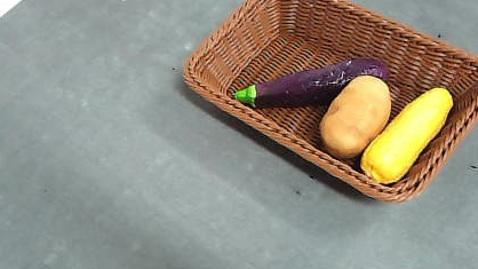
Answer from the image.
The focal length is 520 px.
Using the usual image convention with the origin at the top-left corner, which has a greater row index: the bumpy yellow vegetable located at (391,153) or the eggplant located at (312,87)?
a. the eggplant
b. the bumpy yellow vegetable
b. the bumpy yellow vegetable
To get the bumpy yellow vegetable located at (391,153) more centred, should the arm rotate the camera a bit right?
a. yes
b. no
a. yes
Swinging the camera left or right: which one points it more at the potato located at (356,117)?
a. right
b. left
a. right
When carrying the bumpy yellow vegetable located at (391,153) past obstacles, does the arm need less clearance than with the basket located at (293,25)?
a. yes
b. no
a. yes
